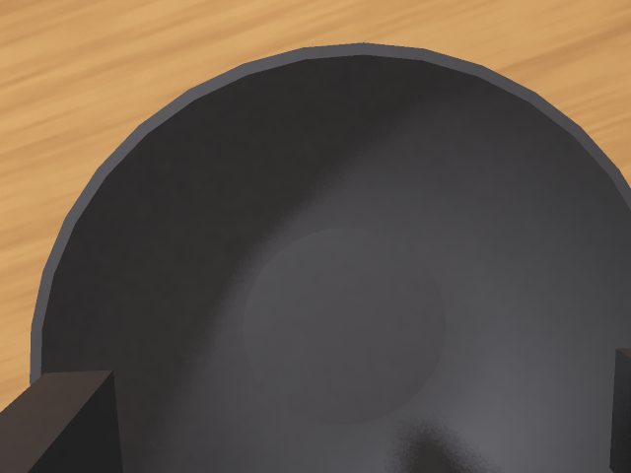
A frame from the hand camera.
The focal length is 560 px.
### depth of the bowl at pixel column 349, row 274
About 201 millimetres.

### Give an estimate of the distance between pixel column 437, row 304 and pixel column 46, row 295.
About 128 millimetres.

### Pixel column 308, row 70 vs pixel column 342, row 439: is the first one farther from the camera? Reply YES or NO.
NO.

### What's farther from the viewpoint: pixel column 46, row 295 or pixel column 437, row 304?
Pixel column 437, row 304.

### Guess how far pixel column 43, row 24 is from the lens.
About 190 millimetres.

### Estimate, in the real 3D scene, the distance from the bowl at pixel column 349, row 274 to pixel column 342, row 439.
About 62 millimetres.

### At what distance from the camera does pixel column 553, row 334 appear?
About 190 millimetres.

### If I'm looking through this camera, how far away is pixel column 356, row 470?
About 207 millimetres.

